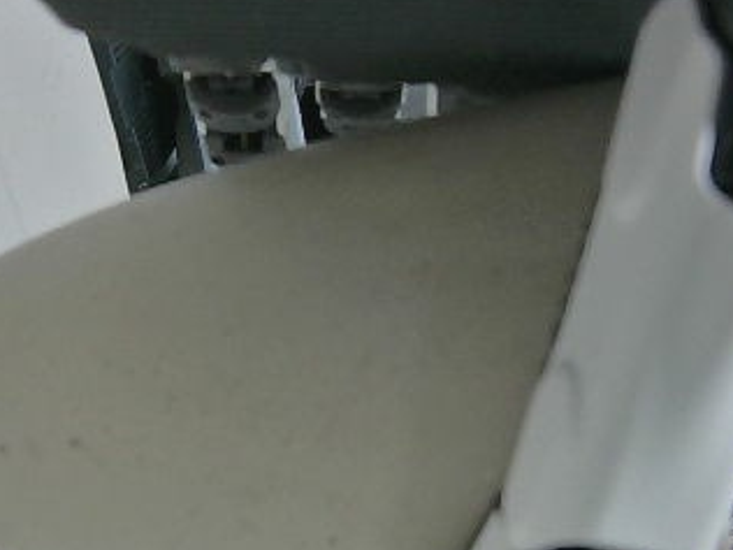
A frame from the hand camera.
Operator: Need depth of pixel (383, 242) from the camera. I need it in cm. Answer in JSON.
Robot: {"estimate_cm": 12.0}
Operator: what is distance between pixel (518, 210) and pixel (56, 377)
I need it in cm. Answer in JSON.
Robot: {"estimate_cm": 6.1}
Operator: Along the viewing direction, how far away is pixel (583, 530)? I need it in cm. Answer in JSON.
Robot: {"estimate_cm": 9.4}
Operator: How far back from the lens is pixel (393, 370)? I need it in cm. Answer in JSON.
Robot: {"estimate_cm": 11.5}
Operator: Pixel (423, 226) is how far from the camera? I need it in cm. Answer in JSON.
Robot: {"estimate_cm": 11.8}
